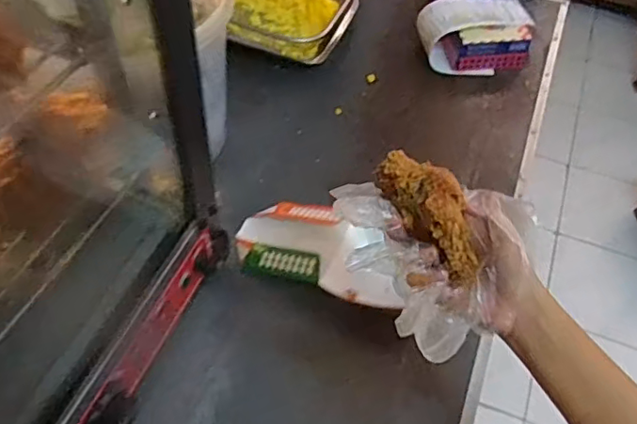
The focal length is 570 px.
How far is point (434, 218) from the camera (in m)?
0.40
